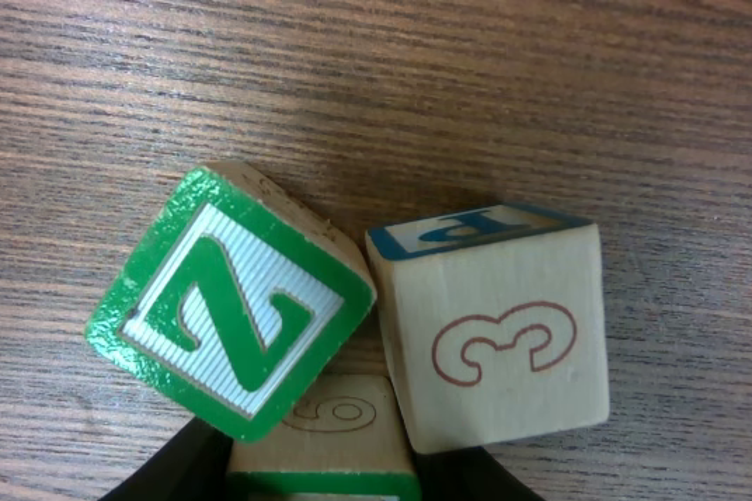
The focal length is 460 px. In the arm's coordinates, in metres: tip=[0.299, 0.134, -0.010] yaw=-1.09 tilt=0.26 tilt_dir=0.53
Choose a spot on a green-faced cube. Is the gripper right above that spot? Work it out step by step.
Green-faced cube: pixel (331, 458)
Where the gripper would land: (323, 407)
Offset right in the picture ≈ 0.002 m
Offset up in the picture ≈ 0.008 m (as if seen from straight overhead; perspective puts the point's pixel below the landing spot)
Picture right, in the arm's axes = (cos(yaw), sin(yaw)) = (cos(-1.09), sin(-1.09)) = (0.462, -0.887)
Picture up, in the arm's axes = (-sin(yaw), cos(yaw)) = (0.887, 0.462)
Move = offset right × picture right + offset up × picture up = 0.002 × (0.462, -0.887) + 0.008 × (0.887, 0.462) = (0.008, 0.002) m
New position = tip + move = (0.299, 0.134) + (0.008, 0.002) = (0.307, 0.136) m
Length of the move = √(0.008² + 0.002²) = 0.008 m
Lined up (within 0.02 m)? 0.008 < 0.02, so yes
